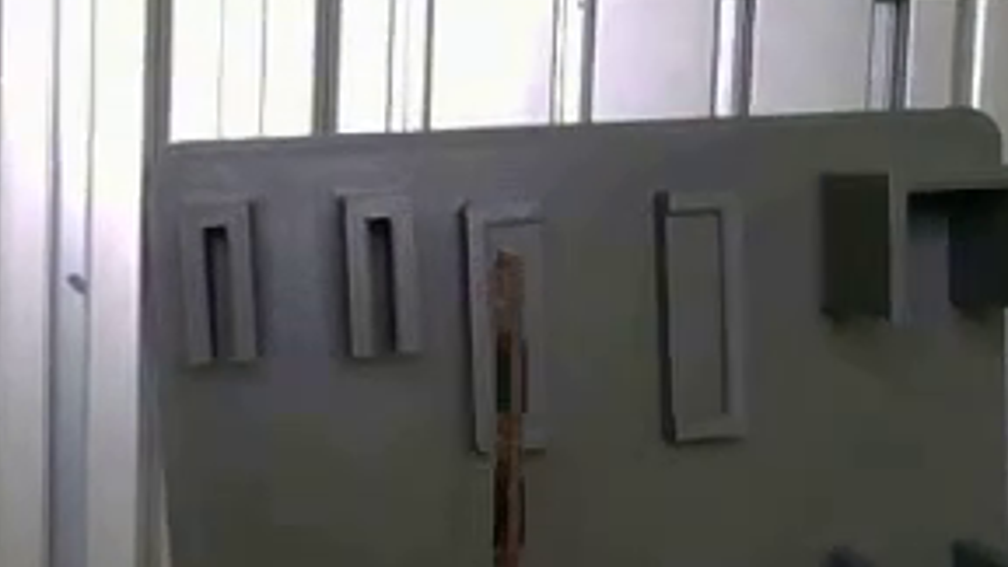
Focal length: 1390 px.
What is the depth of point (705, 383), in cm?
32.6
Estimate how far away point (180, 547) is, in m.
0.33
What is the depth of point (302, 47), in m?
0.33
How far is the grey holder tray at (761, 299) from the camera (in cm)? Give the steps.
Actual size ≈ 20.6 cm
Edges: (171, 494), (1007, 487)
Size in the image = √((1007 - 171)² + (494 - 487)²) = 836 px
Distance from the camera = focal length · actual size / size in the image = 1390 · 20.6 / 836 = 34.3 cm
